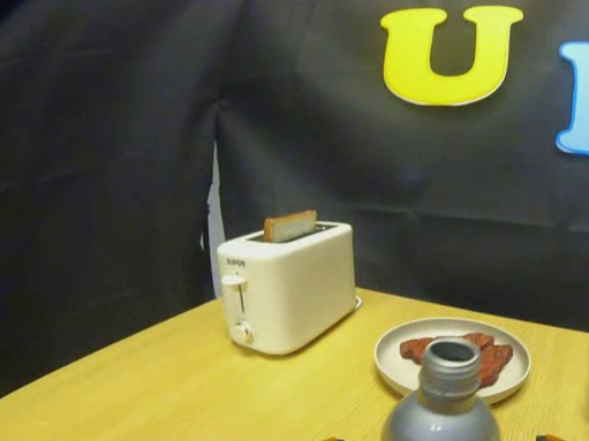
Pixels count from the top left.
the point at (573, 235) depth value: 52 centimeters
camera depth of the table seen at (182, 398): 42 centimeters
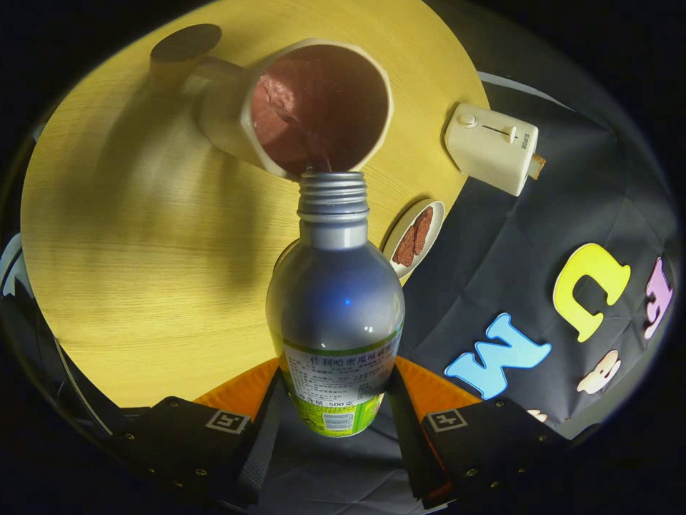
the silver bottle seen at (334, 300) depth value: 8 centimeters
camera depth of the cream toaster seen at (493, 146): 30 centimeters
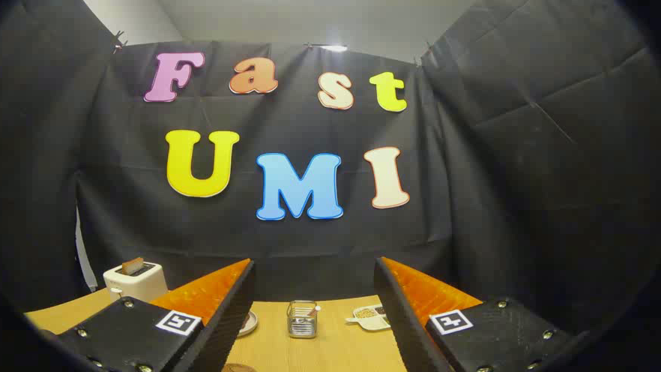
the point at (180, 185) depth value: 85 centimeters
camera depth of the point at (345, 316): 63 centimeters
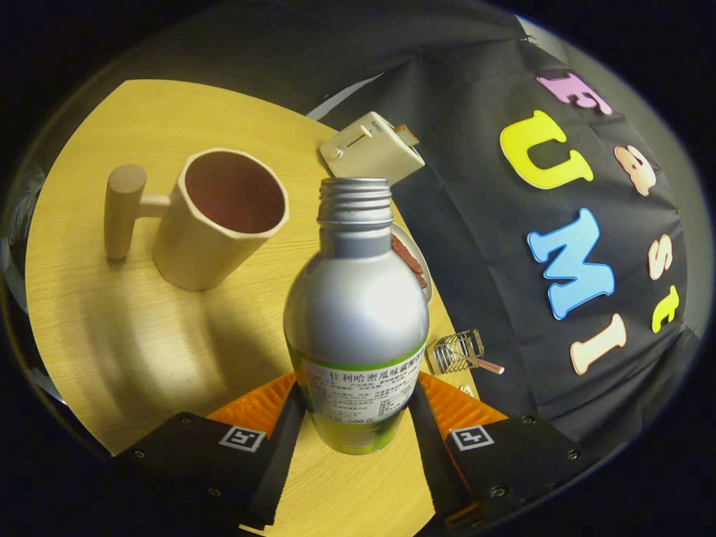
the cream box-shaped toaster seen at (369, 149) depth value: 43 centimeters
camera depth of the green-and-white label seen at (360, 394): 9 centimeters
